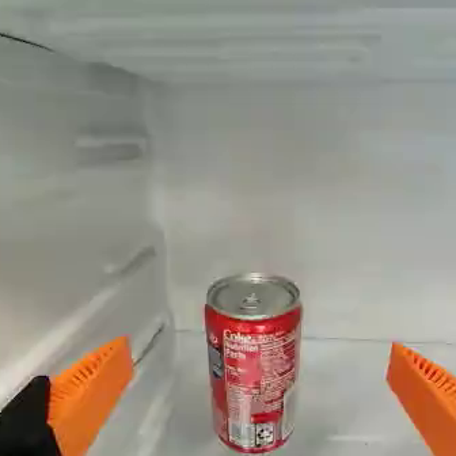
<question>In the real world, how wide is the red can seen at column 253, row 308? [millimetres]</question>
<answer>51mm</answer>
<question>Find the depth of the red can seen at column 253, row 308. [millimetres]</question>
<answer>175mm</answer>
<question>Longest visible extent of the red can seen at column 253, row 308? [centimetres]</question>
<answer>11.2cm</answer>
